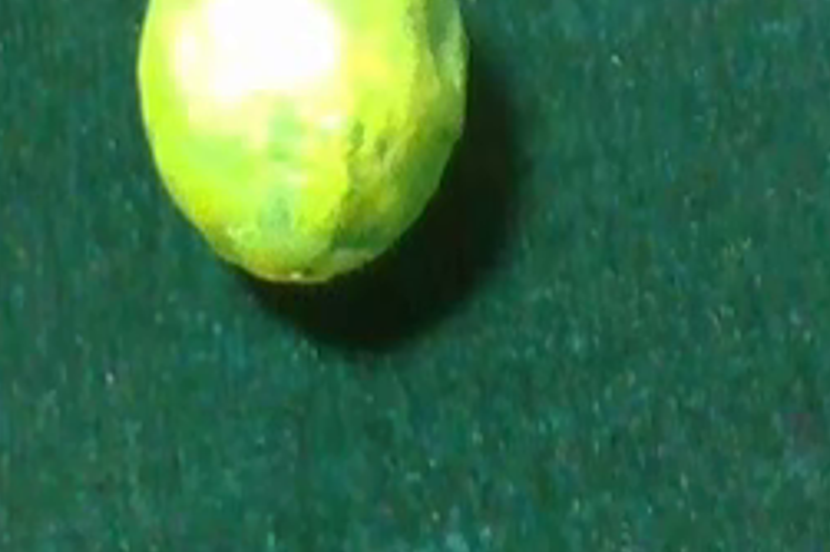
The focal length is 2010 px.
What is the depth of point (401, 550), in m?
0.374
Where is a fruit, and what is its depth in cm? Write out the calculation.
Pixel: (302, 71)
Endpoints: (137, 72), (467, 72)
Span in the image = 467 - 137 = 330 px
True span: about 6.2 cm
Depth = focal length * true span / span in the image = 2010 * 6.2 / 330 = 37.8 cm
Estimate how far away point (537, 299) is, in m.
0.402
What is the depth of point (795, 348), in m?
0.397
